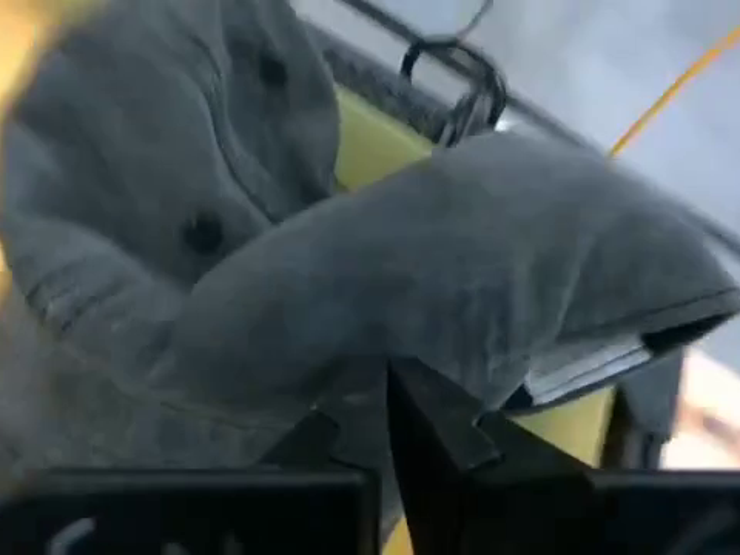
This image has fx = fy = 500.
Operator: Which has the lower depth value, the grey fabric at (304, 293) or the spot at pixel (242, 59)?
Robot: grey fabric at (304, 293)
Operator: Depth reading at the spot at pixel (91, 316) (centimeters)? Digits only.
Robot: 11.7
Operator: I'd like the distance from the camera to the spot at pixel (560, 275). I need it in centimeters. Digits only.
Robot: 12.2
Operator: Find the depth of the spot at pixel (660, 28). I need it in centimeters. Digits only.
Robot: 186.8
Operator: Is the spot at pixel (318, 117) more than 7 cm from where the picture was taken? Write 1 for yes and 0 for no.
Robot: 1
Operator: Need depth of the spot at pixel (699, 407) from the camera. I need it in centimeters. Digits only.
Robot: 20.3
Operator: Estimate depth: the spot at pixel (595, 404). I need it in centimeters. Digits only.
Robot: 18.2
